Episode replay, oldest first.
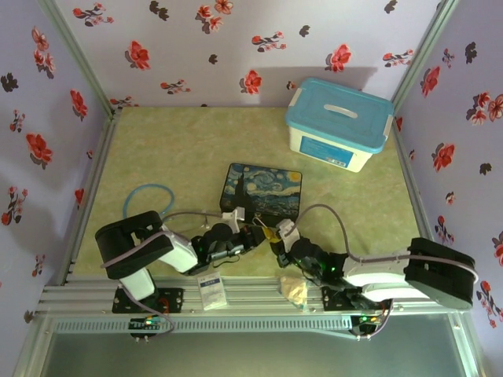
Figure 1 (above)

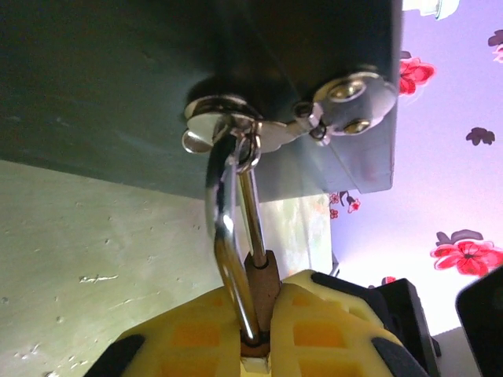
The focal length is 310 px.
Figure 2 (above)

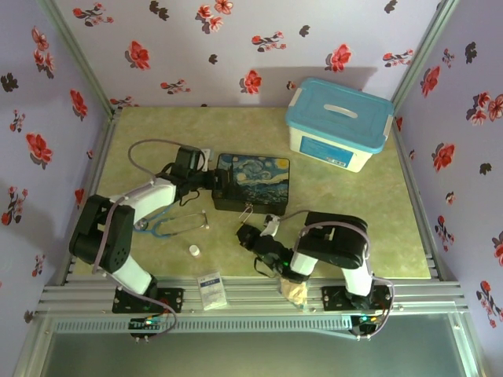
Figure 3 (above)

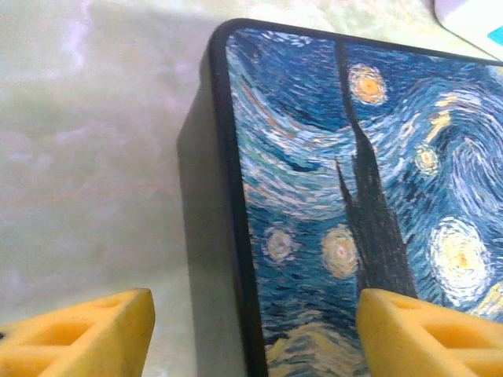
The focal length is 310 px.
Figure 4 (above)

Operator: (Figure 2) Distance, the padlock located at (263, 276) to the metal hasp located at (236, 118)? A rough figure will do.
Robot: Just about 5 cm.
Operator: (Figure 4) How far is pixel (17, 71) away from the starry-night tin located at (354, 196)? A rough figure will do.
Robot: ~16 cm
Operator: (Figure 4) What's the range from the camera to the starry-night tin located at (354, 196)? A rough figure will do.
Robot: Depth: 10 cm.
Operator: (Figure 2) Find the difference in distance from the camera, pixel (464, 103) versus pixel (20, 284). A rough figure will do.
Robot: Roughly 46 cm.
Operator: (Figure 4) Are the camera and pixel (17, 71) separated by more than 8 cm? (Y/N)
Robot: Y
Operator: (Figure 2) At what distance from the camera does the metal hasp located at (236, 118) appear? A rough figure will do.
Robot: Looks like 6 cm.
